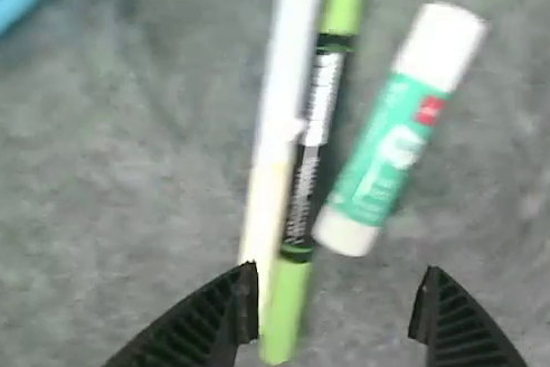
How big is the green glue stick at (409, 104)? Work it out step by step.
Physical size: about 8.8 cm
Endpoints: (334, 251), (460, 8)
Size in pixels = sqrt((460 - 334)^2 + (251 - 8)^2) = 274 px
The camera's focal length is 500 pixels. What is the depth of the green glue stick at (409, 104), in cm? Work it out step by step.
Distance = focal length * physical size / size in pixels = 500 * 8.8 / 274 = 16.1 cm
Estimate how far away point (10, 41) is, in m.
0.15
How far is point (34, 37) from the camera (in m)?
0.15
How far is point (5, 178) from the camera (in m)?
0.17
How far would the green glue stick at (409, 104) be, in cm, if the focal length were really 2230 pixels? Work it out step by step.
Distance = focal length * physical size / size in pixels = 2230 * 8.8 / 274 = 71.6 cm
